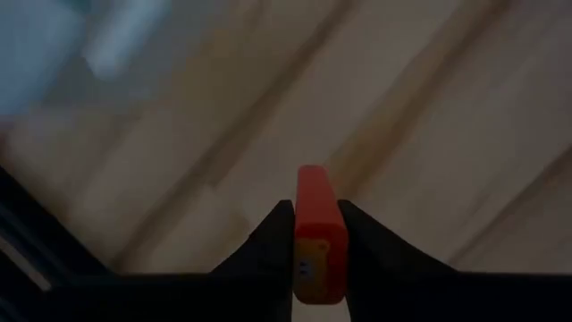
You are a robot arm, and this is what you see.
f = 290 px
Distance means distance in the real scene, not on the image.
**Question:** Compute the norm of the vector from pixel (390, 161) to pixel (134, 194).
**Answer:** 17cm

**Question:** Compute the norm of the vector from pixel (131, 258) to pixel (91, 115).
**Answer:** 11cm

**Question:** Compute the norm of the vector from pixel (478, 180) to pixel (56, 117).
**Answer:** 29cm

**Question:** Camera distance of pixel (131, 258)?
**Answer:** 21cm

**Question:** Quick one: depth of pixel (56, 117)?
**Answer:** 21cm

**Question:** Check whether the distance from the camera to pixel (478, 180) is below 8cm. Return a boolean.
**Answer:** False

